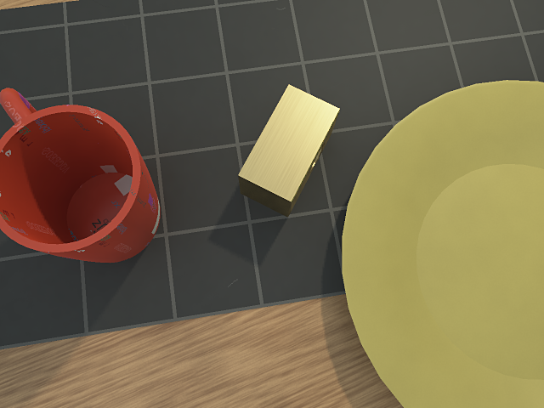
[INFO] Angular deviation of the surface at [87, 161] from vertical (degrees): 5
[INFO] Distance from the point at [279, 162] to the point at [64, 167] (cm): 12
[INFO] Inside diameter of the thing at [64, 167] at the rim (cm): 6
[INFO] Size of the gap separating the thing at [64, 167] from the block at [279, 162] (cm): 5
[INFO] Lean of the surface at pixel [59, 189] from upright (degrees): 6
